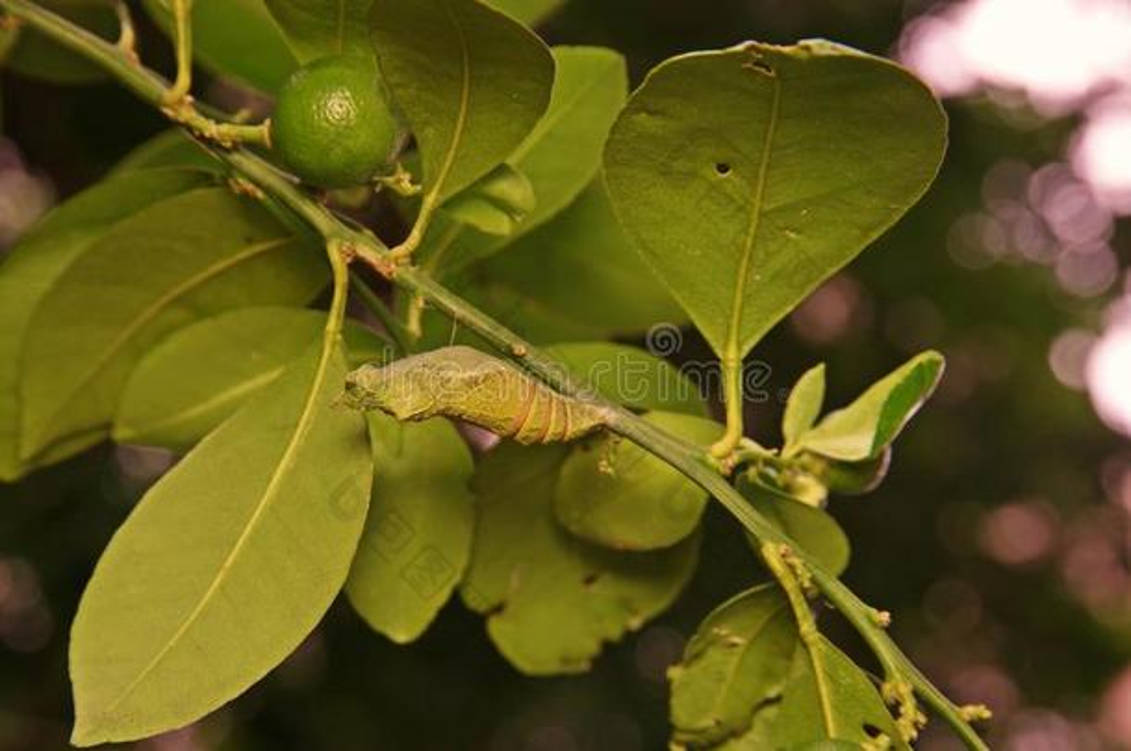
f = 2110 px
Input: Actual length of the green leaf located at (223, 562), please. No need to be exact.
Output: It comes to about 5 centimetres.
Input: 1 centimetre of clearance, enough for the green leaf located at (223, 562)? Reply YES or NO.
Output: NO.
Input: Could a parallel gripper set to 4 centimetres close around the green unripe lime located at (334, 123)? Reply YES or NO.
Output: YES.
